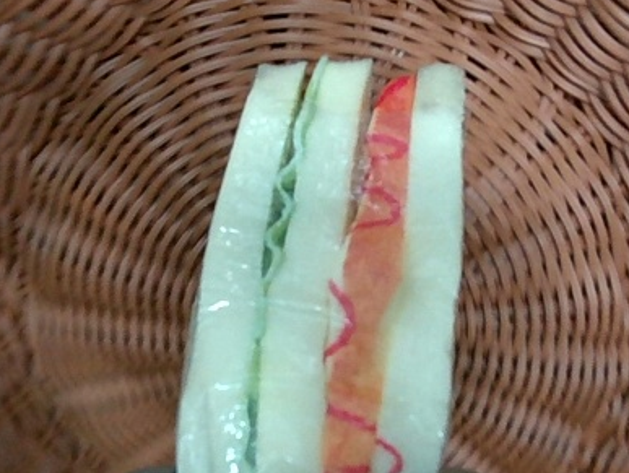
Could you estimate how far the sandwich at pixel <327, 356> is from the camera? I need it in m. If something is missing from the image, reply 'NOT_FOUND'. 0.118m.
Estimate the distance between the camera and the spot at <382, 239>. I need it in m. 0.126m.
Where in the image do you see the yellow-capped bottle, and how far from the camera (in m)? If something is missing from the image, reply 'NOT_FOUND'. NOT_FOUND
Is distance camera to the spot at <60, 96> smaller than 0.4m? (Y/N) Y.
